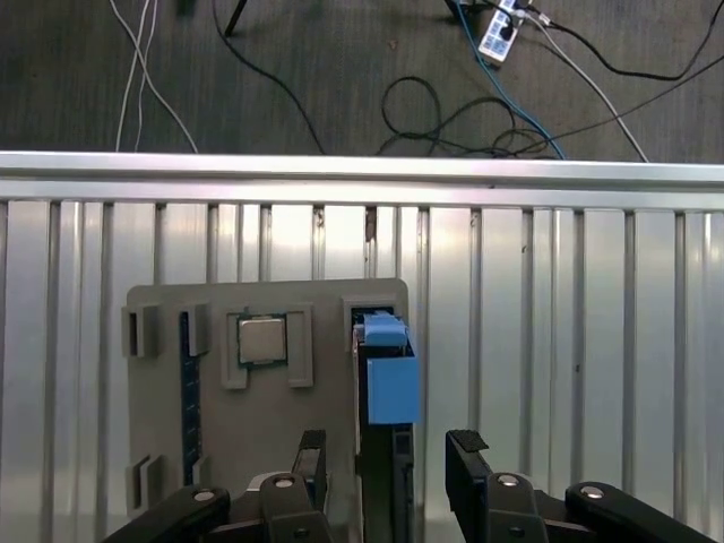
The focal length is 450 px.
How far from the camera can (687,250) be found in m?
0.34

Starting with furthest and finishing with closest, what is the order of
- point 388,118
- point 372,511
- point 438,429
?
point 388,118
point 438,429
point 372,511

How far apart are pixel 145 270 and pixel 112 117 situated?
3.512 feet

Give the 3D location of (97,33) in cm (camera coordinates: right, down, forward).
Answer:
(-70.1, -65.3, 119.1)

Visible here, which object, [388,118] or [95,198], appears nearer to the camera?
[95,198]

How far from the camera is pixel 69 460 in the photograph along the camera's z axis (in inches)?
13.15

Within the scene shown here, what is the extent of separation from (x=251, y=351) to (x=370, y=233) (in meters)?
0.12

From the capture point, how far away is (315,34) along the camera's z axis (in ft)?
3.92

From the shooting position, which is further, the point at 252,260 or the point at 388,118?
the point at 388,118

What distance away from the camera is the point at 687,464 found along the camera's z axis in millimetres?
341

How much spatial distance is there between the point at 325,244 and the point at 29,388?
248 mm

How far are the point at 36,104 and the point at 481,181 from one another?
4.372 ft

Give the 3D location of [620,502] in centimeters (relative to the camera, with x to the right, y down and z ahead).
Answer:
(6.1, 5.3, 10.3)

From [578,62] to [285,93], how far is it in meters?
0.80

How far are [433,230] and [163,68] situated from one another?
1.15 m

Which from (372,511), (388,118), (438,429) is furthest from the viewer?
(388,118)

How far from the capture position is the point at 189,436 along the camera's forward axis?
31.0 cm

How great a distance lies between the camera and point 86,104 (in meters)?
1.19

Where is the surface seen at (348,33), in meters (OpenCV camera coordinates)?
(-0.028, -0.652, 1.195)

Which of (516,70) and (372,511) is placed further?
(516,70)

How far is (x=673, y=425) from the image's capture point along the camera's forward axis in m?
0.34

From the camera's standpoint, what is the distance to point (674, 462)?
34.2 cm

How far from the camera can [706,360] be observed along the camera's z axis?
34.3 centimetres
